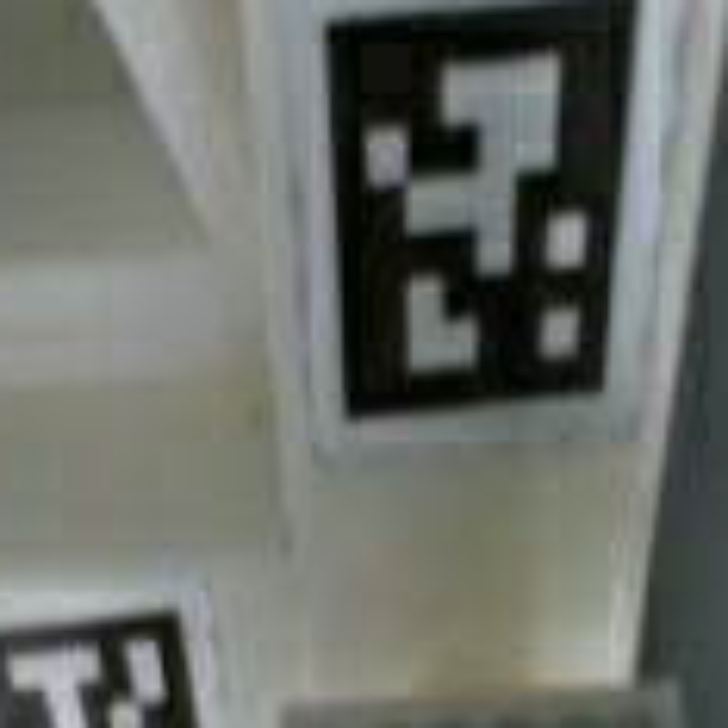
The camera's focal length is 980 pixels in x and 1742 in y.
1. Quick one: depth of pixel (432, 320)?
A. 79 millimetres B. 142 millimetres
A
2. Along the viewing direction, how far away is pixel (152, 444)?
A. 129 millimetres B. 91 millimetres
B
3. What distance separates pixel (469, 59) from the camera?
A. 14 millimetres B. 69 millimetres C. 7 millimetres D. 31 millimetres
B
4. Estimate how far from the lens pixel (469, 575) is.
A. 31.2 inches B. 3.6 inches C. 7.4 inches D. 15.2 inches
B
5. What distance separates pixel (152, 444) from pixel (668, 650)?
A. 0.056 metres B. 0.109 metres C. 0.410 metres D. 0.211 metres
D
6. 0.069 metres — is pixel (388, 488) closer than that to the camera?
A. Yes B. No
B
